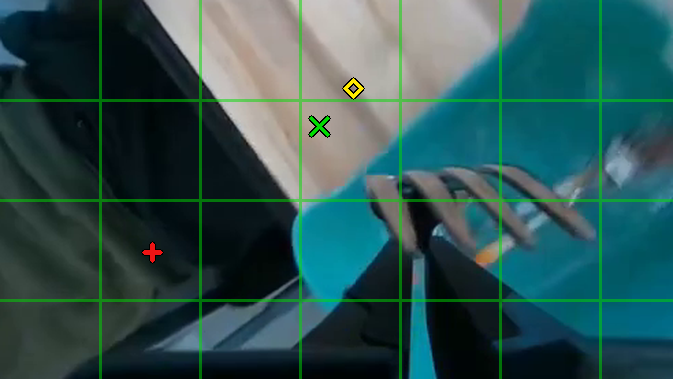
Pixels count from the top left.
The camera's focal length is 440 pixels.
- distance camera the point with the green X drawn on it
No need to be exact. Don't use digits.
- thirty-one centimetres
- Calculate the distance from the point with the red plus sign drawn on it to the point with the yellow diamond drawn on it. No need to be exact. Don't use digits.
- forty centimetres
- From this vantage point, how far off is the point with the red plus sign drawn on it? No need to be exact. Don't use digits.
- fifty-eight centimetres
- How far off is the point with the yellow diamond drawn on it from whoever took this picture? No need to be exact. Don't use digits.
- twenty-nine centimetres
